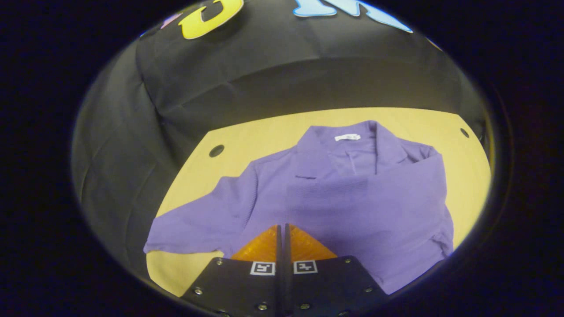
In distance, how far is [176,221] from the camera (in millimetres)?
120

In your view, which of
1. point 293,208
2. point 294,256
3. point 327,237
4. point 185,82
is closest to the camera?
point 294,256

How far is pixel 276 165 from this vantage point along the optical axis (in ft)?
0.484

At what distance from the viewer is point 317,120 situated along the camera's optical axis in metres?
0.195

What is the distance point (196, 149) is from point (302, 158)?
0.216m

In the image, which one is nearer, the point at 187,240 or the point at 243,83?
the point at 187,240

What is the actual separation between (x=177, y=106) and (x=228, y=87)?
0.511 ft

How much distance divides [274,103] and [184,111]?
0.710 feet

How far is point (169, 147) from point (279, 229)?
0.431 metres

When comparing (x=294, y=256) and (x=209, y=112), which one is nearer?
(x=294, y=256)

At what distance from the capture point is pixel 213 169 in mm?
177

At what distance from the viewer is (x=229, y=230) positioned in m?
0.111

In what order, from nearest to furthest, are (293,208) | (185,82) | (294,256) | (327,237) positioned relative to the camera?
1. (294,256)
2. (327,237)
3. (293,208)
4. (185,82)

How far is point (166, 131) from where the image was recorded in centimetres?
31.0

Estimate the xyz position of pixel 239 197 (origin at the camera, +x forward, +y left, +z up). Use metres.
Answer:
(0.132, 0.043, -0.044)

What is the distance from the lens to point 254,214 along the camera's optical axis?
0.391 feet

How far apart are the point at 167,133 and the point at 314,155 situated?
0.427 metres

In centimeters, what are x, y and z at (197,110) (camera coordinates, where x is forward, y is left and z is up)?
(25.0, 18.2, 11.8)

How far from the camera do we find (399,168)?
95 mm

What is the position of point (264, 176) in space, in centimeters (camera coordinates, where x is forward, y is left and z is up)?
(14.4, 1.8, -2.1)

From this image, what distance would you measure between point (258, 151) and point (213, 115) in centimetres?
16.5

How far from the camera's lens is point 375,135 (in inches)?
5.09

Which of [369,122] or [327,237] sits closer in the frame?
[327,237]
